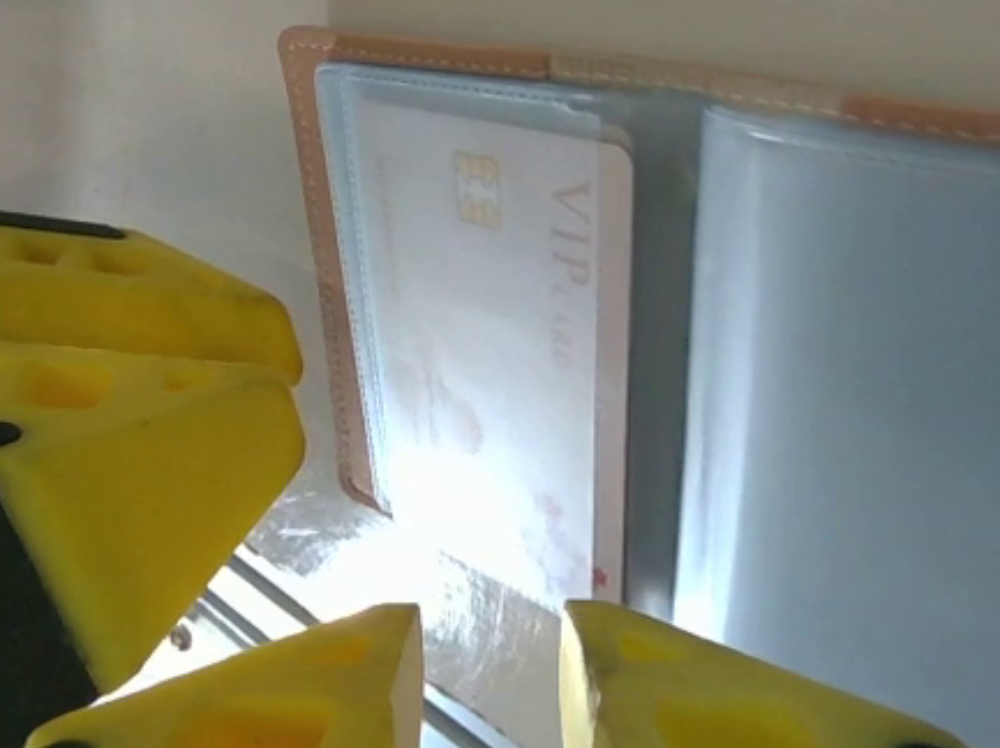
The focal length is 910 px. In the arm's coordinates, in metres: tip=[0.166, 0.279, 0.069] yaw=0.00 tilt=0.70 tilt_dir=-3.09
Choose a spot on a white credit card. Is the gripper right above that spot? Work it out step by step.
White credit card: at (511, 324)
Where the gripper would land: (713, 443)
Offset right in the image ≈ -0.036 m
Offset up in the image ≈ 0.006 m
Image right, in the arm's axes = (cos(yaw), sin(yaw)) = (cos(0.00), sin(0.00)) = (1.000, 0.000)
Image up, in the arm's axes = (-sin(yaw), cos(yaw)) = (0.000, 1.000)
Move = offset right · image right + offset up · image up = -0.036 · (1.000, 0.000) + 0.006 · (0.000, 1.000) = (-0.036, 0.006) m
Goal = tip + move = (0.166, 0.279) + (-0.036, 0.006) = (0.130, 0.285) m
Distance to move = √((-0.036)² + 0.006²) = 0.036 m
Lined up (within 0.02 m)? 0.036 ≥ 0.02, so no
